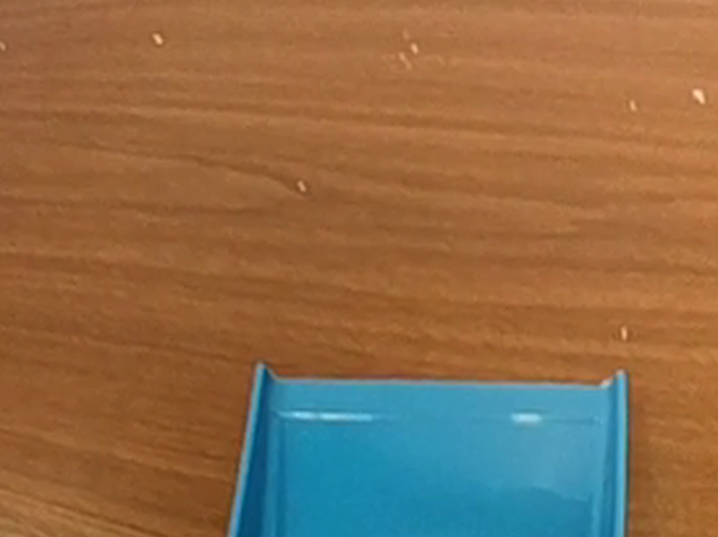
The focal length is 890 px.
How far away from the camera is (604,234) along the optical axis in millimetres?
336

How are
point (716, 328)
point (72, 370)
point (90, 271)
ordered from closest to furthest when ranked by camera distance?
point (716, 328) → point (72, 370) → point (90, 271)

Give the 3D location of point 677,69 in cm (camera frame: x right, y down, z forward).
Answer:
(14.8, -9.5, 39.1)

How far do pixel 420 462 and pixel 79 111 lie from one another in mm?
269

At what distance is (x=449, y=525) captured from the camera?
0.887ft

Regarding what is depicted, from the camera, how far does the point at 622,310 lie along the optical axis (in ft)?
1.027

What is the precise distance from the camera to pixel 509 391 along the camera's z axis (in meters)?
0.295

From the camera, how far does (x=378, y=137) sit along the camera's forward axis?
1.277 ft

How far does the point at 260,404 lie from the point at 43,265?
14.0 cm

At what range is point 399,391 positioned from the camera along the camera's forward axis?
0.300 m

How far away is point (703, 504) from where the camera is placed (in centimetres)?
26.3

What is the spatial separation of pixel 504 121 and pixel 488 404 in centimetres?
14.3

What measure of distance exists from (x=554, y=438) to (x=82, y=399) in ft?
0.574

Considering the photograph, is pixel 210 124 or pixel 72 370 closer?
pixel 72 370

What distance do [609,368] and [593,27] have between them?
19.6 centimetres

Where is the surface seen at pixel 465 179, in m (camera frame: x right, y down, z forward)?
(0.044, -0.037, 0.365)

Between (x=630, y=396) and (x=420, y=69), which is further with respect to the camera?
(x=420, y=69)

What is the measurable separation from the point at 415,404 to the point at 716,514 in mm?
107

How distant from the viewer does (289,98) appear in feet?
1.365

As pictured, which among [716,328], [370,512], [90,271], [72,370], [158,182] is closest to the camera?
[370,512]

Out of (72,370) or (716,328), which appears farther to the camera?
(72,370)

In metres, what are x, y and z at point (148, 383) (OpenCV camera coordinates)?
(-0.079, 0.043, 0.325)

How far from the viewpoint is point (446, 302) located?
0.327m
